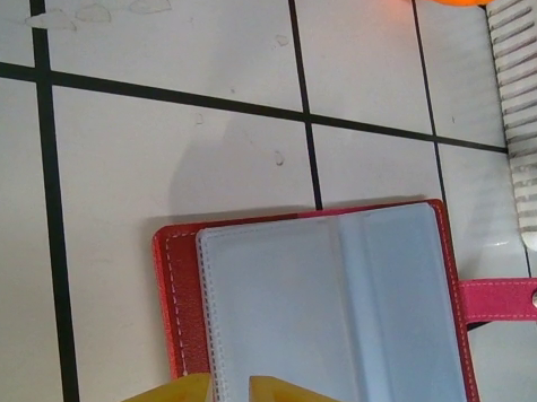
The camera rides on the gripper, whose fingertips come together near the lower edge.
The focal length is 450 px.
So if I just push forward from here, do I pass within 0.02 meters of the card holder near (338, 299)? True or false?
False
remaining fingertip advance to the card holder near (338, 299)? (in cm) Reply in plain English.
Along the gripper's pointing direction, the card holder near (338, 299) lies ahead of the fingertips by 6.8 centimeters.
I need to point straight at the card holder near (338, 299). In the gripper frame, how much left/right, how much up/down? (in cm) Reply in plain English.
To center the card holder near (338, 299) on the tool axis, the gripper moves 4.1 centimeters to the right and 2.2 centimeters down.
